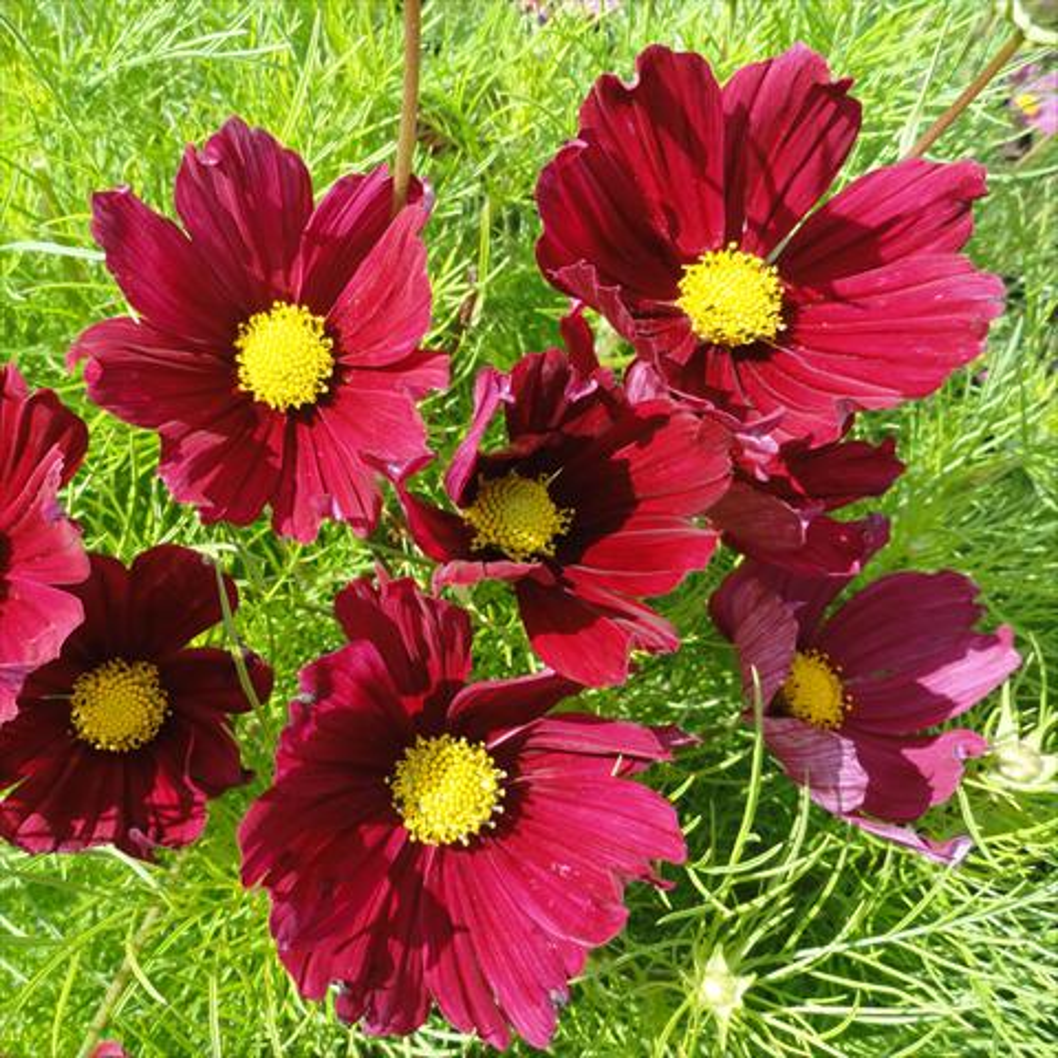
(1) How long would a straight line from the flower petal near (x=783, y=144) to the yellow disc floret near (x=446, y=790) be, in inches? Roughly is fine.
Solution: 5 in
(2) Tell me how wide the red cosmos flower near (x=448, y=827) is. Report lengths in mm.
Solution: 74 mm
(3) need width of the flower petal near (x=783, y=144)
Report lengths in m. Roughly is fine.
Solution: 0.02 m
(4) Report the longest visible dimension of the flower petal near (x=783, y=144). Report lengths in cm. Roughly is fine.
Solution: 3 cm
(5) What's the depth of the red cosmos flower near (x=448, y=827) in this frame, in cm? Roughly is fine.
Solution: 26 cm
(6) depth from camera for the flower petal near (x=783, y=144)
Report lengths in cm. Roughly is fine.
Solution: 28 cm
